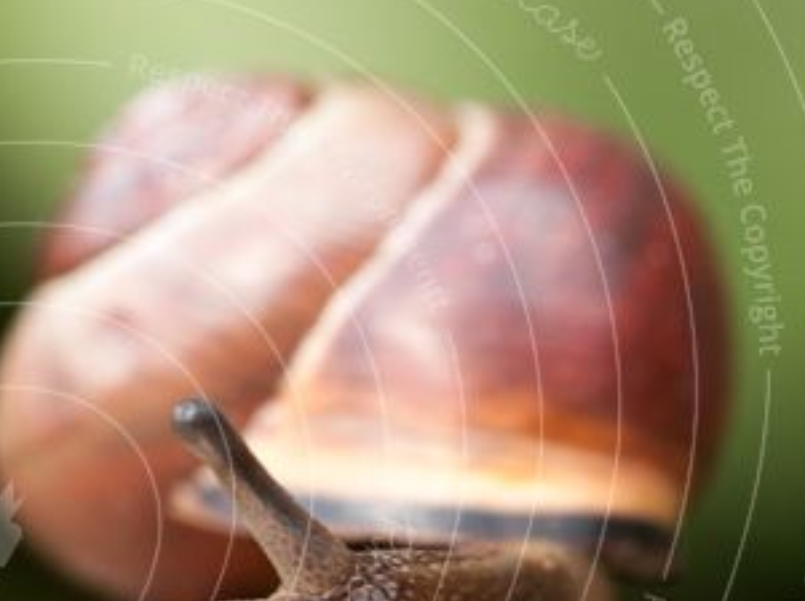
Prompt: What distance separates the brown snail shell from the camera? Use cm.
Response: 7.5 cm.

